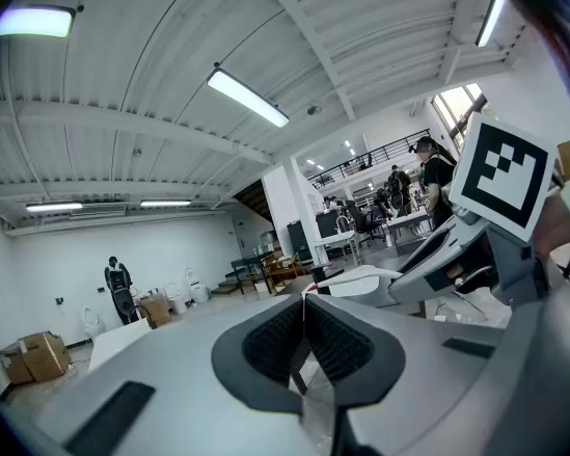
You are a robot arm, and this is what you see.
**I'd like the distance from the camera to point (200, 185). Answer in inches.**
About 143.9 in from the camera.

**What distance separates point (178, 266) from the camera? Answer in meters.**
Point (178, 266) sits about 4.067 m away.

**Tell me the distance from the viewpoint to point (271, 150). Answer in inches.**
122.7 in or so.

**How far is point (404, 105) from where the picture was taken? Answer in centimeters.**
179.8 cm, roughly.

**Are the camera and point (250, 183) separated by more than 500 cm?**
no

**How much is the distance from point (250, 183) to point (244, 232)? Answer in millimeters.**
Somewhere around 2232 mm.

